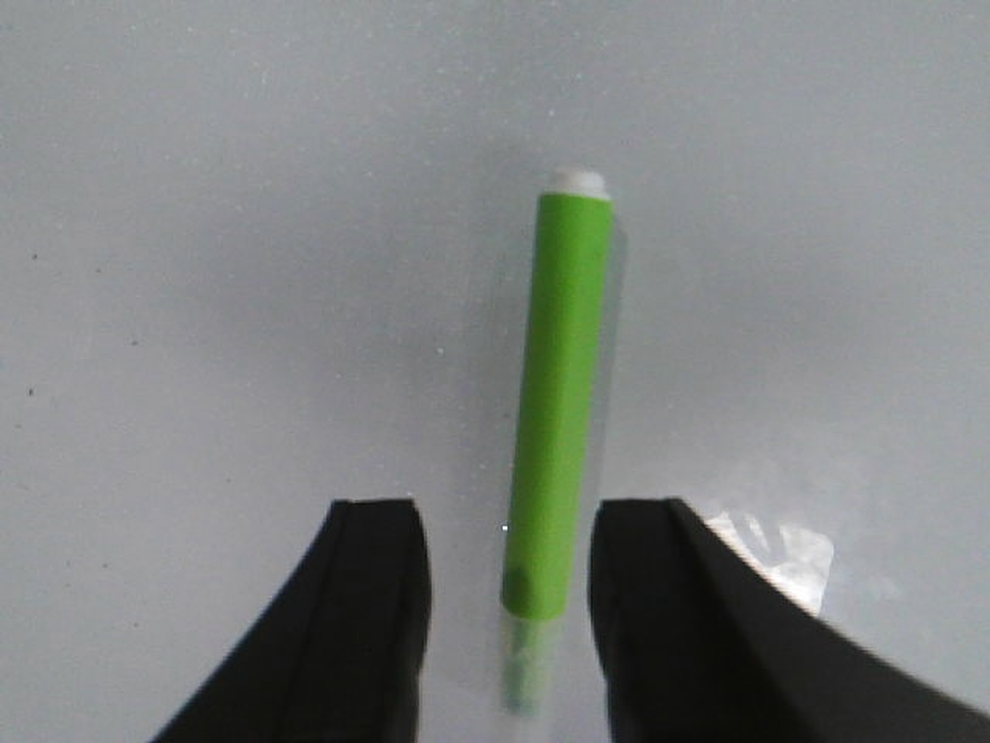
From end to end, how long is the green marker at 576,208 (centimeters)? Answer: 10.1 cm
